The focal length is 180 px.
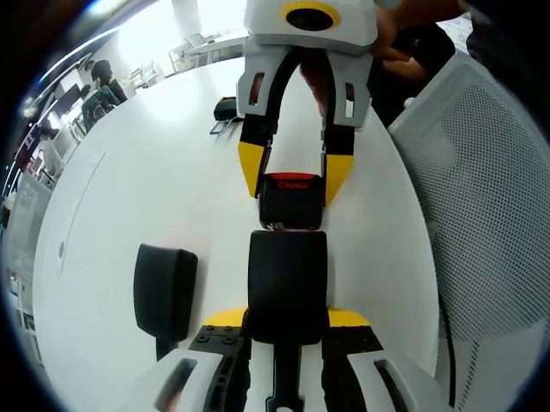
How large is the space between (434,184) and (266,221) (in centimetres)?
19.8

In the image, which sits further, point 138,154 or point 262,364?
point 138,154

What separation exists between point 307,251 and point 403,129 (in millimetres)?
227

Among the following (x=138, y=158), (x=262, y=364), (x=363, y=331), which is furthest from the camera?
(x=138, y=158)

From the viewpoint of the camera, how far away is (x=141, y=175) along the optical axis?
8.05 inches

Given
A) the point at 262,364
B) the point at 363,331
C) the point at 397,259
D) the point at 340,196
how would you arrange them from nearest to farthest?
the point at 363,331 → the point at 262,364 → the point at 397,259 → the point at 340,196

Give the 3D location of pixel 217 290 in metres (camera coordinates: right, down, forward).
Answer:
(-0.046, 0.065, 0.128)

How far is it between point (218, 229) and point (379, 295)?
0.474 ft

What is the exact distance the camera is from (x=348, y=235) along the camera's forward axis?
0.464 ft

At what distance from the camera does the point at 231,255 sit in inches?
5.58

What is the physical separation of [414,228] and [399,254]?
34mm

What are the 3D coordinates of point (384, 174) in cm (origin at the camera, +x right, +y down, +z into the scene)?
(11.5, -3.6, 17.0)

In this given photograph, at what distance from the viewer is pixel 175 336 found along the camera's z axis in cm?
9.8

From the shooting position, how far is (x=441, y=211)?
144 mm

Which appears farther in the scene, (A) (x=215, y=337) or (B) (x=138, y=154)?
(B) (x=138, y=154)

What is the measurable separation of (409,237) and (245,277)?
5.82 inches

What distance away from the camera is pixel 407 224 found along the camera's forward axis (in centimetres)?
14.0

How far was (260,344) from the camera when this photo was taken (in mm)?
106

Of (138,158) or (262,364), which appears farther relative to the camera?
(138,158)

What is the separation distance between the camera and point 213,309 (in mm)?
121

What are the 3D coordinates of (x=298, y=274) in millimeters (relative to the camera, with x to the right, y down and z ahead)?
(13, 39, 99)

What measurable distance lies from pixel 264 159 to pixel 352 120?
7.5 cm

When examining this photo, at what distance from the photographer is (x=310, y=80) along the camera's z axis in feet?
0.427
